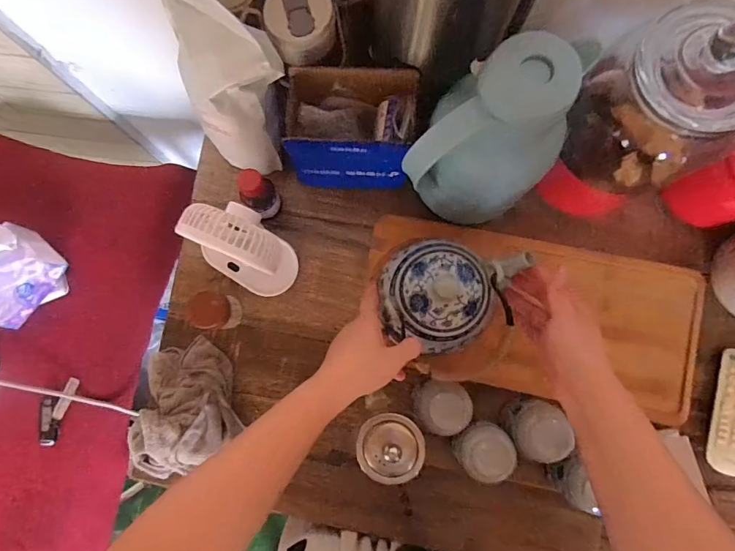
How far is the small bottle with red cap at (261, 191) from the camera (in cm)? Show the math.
Endpoints: (236, 177), (280, 210)
Physical span: about 7.3 cm
Span in the image = sqrt((280 - 236)^2 + (210 - 177)^2) = 55 px
Focal length: about 430 px
Distance from the camera = focal length * physical span / span in the image = 430 * 7.3 / 55 = 57.1 cm
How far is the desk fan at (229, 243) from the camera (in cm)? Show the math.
Endpoints: (185, 208), (295, 281)
Physical span: about 16.2 cm
Span in the image = sqrt((295 - 185)^2 + (281 - 208)^2) = 132 px
Distance from the camera = focal length * physical span / span in the image = 430 * 16.2 / 132 = 52.8 cm
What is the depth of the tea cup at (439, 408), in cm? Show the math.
Endpoints: (412, 408), (473, 408)
Physical span: about 7.3 cm
Span in the image = 473 - 412 = 61 px
Distance from the camera = focal length * physical span / span in the image = 430 * 7.3 / 61 = 51.5 cm
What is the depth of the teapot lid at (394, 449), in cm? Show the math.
Endpoints: (390, 412), (390, 485)
Physical span: about 8.0 cm
Span in the image = 485 - 412 = 73 px
Distance from the camera = focal length * physical span / span in the image = 430 * 8.0 / 73 = 47.1 cm
